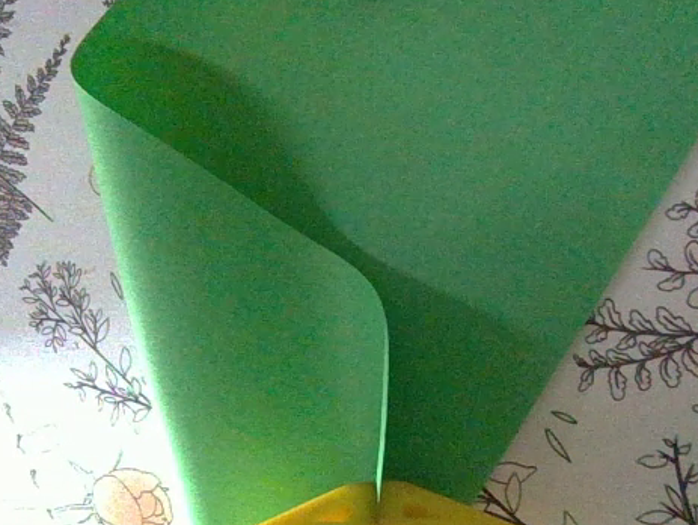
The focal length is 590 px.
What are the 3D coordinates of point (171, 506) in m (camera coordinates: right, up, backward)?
(-0.034, -0.047, -0.113)

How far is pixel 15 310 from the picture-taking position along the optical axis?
0.127 m

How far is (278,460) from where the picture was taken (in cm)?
10.1

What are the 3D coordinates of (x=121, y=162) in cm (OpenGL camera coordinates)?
(-4.3, 1.9, -11.4)

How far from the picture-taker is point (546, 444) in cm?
8.9

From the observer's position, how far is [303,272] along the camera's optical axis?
0.100 metres

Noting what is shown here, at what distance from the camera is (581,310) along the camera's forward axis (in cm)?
8.7

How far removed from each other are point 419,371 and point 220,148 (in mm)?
52

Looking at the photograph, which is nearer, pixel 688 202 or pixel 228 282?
pixel 688 202

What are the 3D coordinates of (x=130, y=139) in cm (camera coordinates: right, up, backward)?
(-4.1, 2.3, -11.3)

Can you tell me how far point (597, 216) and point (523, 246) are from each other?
0.011 m

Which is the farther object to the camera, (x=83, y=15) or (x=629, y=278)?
(x=83, y=15)

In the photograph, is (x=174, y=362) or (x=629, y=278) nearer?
(x=629, y=278)

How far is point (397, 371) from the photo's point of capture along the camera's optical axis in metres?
0.094

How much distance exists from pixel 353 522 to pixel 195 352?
46 millimetres

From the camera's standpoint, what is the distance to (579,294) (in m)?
0.087

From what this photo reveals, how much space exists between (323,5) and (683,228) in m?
0.067

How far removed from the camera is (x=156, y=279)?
0.361ft

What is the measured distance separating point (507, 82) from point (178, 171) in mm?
59

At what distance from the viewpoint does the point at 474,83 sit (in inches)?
3.61

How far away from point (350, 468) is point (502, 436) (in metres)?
0.026
